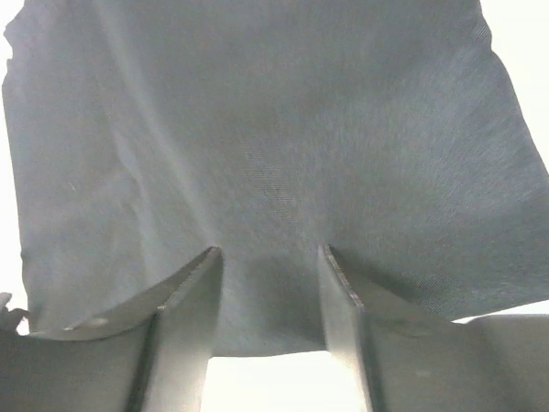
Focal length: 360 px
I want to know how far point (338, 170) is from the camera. I'd say 181 mm.
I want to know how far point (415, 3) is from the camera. I'd say 153 mm.
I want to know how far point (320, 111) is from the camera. I'd say 186 mm.
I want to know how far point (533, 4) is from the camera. I'd say 132 mm.
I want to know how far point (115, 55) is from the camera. I'd say 263 mm.
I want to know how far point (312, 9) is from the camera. I'd say 183 mm.
